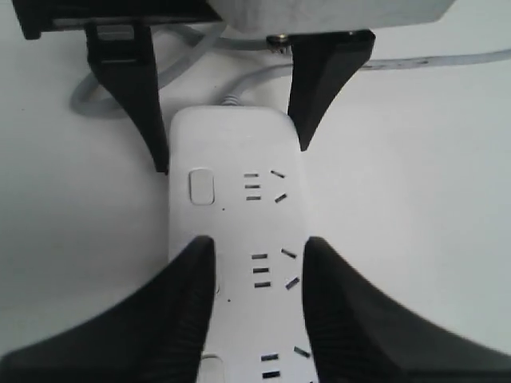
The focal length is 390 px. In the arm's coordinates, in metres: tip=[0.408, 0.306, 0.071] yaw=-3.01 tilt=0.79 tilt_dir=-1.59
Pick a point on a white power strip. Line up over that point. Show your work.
White power strip: pixel (236, 187)
Spot straight below the gripper: (237, 302)
Error right in the image ≈ -0.002 m
Error up in the image ≈ 0.054 m
Image right, in the arm's axes = (cos(yaw), sin(yaw)) = (cos(-3.01), sin(-3.01)) = (-0.991, -0.131)
Image up, in the arm's axes = (-sin(yaw), cos(yaw)) = (0.131, -0.991)
Move = error right · image right + error up · image up = -0.002 · (-0.991, -0.131) + 0.054 · (0.131, -0.991) = (0.009, -0.053) m
Goal = tip + move = (0.408, 0.306) + (0.009, -0.053) = (0.417, 0.253) m
Distance to move = √(0.009² + (-0.053)²) = 0.054 m
Lined up before the move (within 0.02 m)? 0.054 ≥ 0.02, so no
